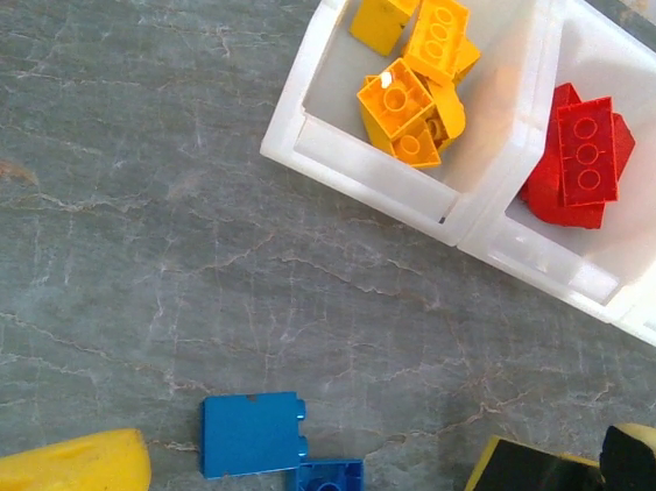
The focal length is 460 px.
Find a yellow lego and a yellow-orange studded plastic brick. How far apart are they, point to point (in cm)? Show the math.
Yellow lego: at (397, 101), depth ≈ 26.2 cm
Yellow-orange studded plastic brick: at (438, 34), depth ≈ 28.7 cm
Offset in the image plane ≈ 6.0 cm
Depth offset = 28.7 - 26.2 = 2.5 cm
Straight-line distance = √(offset in the image plane² + depth offset²) = √(6.0² + 2.5²) = 6.5 cm
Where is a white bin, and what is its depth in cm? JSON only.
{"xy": [315, 136], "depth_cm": 23.2}
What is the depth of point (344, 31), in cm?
31.1
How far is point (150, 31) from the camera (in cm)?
25.9
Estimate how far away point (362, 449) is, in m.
0.237
